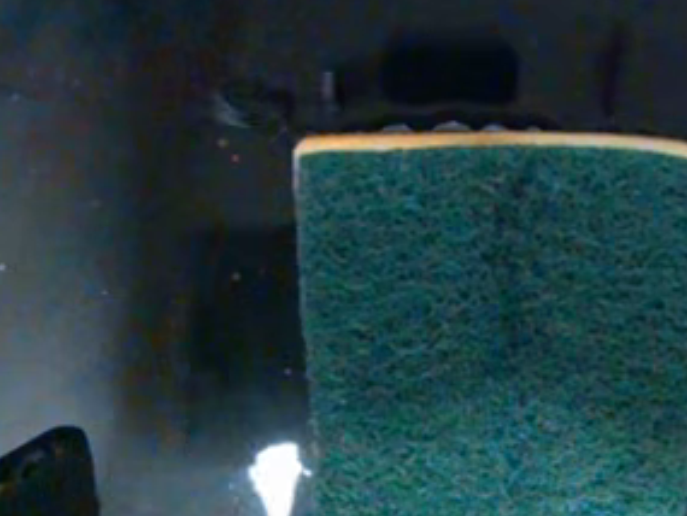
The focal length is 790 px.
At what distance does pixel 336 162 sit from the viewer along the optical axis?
93mm

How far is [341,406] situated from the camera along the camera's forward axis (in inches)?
3.93

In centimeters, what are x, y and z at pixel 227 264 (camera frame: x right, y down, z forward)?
(-1.8, 0.1, 13.1)

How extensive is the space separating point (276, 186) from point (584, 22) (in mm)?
56

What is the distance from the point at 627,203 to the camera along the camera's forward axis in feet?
0.287

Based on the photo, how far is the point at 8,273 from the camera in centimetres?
13.4

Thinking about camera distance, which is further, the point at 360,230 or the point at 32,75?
the point at 32,75

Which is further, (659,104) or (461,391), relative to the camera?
(659,104)

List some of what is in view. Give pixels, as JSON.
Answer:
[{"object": "green sponge", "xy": [507, 394]}]

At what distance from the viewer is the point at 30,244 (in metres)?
0.133

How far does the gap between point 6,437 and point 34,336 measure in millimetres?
18

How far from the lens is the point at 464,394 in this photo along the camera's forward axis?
98 mm

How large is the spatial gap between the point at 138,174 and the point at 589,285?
0.246 feet

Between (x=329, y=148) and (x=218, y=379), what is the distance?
0.056 metres

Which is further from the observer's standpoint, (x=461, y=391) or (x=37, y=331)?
(x=37, y=331)

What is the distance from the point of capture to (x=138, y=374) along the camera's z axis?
0.136 m

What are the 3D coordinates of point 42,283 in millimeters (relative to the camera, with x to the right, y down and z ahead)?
(-49, 4, 134)

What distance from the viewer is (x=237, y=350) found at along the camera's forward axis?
0.439 feet
